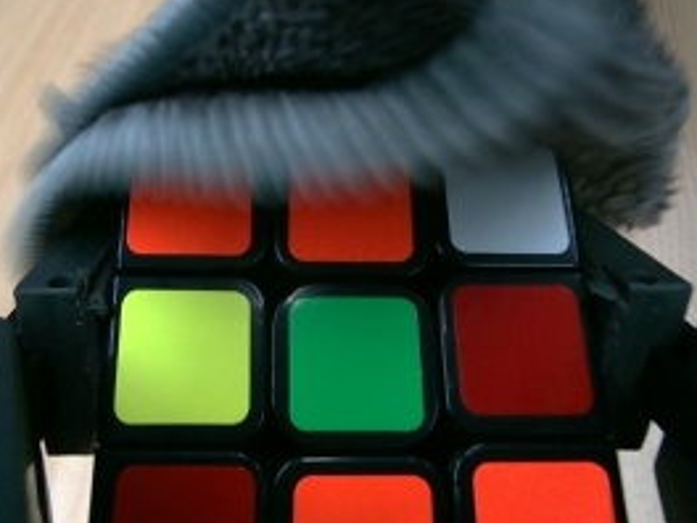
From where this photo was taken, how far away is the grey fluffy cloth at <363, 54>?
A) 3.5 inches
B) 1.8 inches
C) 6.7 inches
A
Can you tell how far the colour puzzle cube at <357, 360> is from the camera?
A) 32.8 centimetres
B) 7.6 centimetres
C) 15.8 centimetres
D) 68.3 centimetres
B
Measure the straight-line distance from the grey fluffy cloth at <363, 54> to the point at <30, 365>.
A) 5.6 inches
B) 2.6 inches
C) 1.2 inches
B
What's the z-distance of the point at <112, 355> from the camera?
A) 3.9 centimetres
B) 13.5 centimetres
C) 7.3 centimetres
C
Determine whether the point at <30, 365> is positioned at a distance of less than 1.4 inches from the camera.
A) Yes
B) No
B
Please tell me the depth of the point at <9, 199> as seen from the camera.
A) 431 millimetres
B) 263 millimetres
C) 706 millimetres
B
